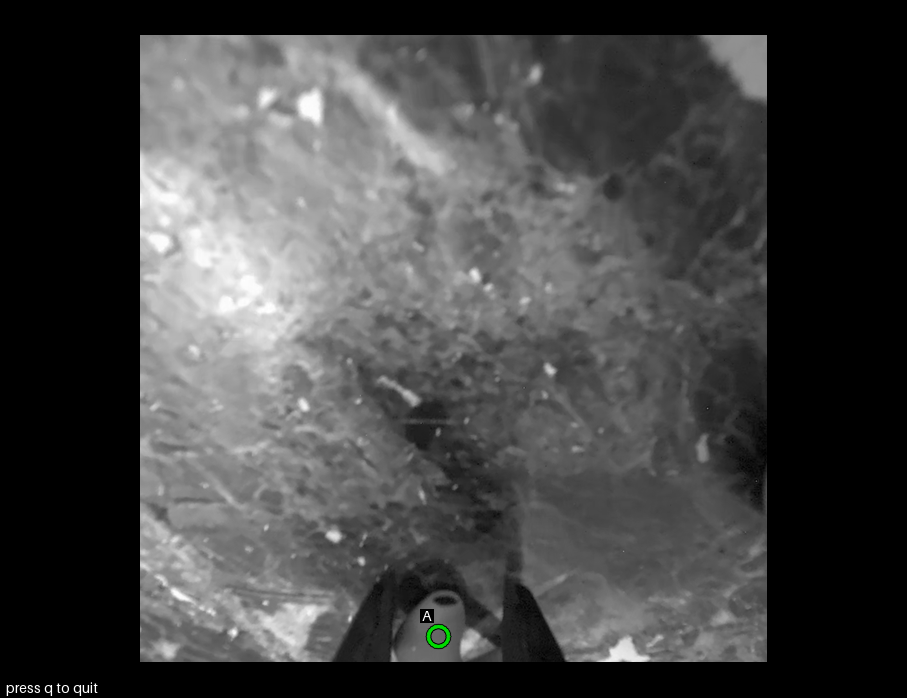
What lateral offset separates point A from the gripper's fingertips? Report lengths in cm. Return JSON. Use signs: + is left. {"left_cm": 0.2}
